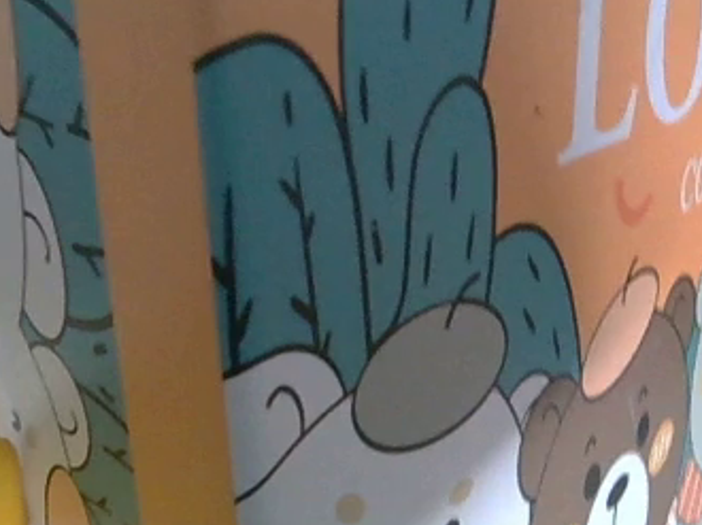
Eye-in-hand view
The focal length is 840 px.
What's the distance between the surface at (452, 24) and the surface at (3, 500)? Approx. 6.9cm.
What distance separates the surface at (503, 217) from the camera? Approx. 7.6cm.
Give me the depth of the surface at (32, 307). Approx. 7.7cm.
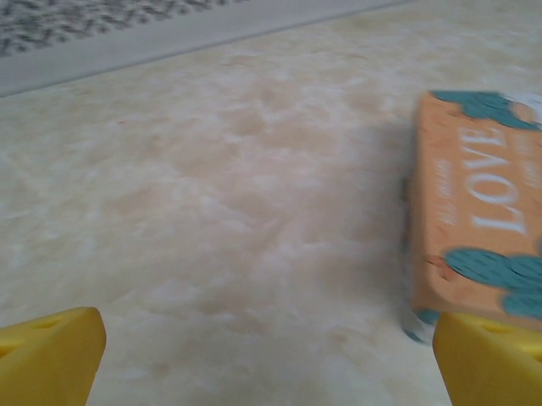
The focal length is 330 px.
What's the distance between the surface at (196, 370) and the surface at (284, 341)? Approx. 6.3cm.
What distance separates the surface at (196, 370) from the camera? Approx. 22.1cm.
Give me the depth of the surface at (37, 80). Approx. 50.3cm.
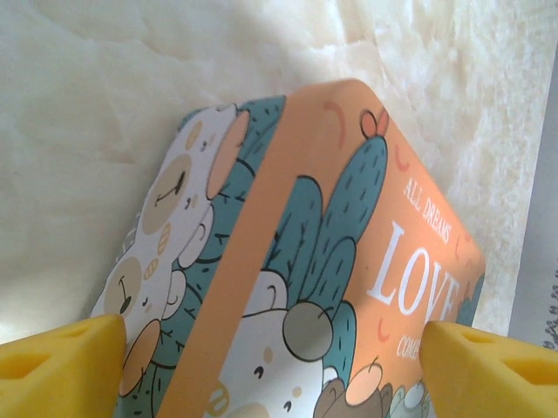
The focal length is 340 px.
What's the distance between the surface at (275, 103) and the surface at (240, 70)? Approx. 7.3cm.
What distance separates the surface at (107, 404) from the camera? Approx. 8.3cm.
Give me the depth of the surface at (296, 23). Approx. 17.5cm.
